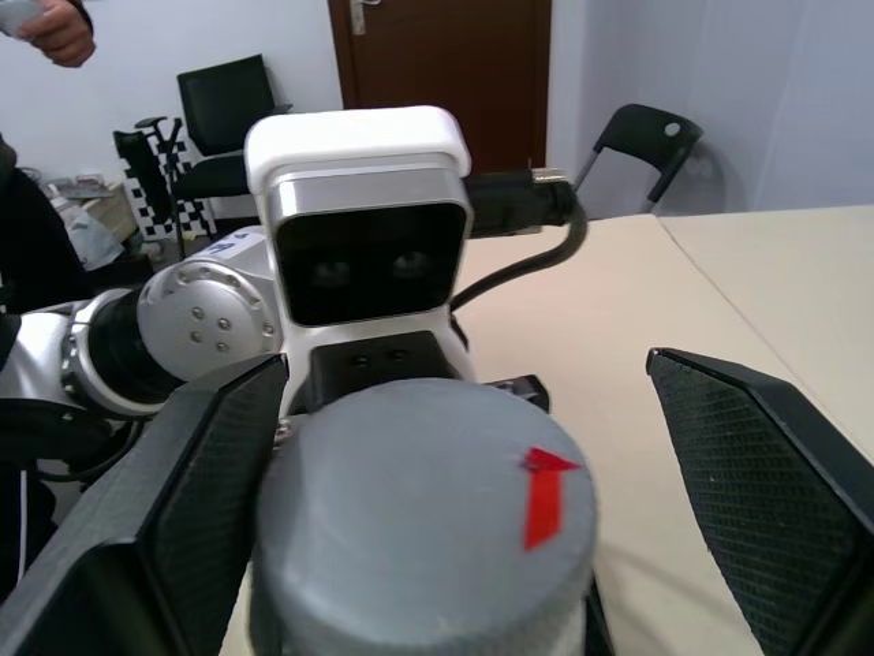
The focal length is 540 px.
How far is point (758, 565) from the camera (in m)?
0.070
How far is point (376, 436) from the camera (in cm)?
8.3
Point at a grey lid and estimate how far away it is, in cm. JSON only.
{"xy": [392, 511], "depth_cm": 7.2}
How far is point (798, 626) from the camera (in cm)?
6.4
